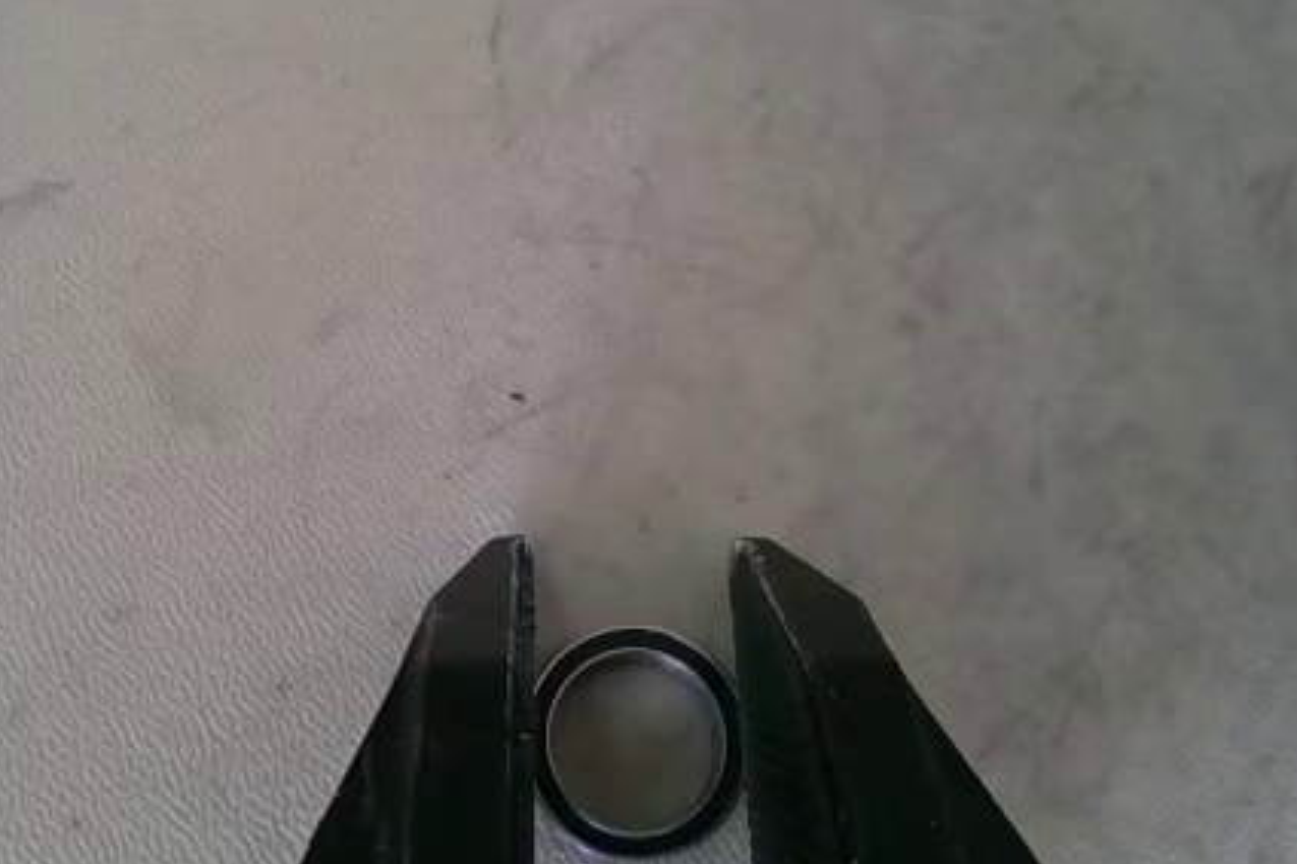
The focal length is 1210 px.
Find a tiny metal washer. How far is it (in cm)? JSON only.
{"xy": [633, 703], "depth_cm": 9.8}
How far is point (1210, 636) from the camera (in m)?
0.102
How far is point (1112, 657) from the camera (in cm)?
10.0
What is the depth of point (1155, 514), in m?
0.106
